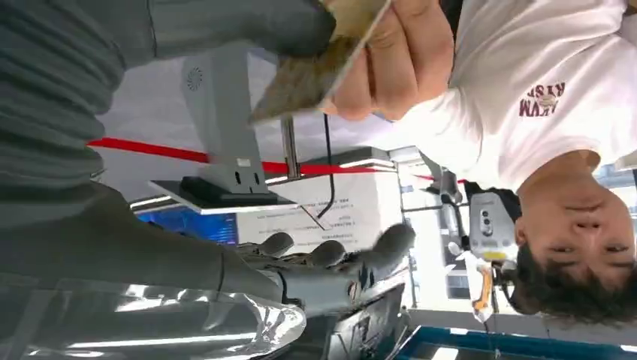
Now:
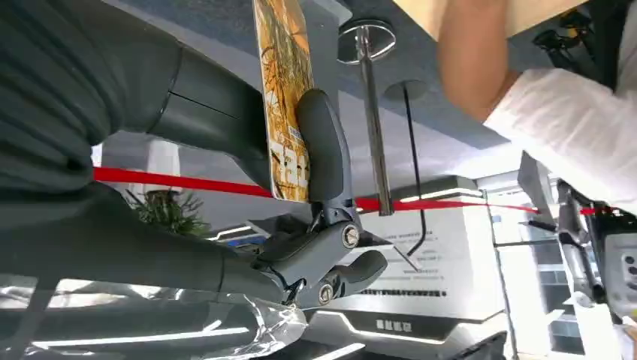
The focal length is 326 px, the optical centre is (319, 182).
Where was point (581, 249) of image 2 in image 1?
[456, 207]
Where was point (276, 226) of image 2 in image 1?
[181, 186]
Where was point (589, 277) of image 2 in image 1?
[459, 230]
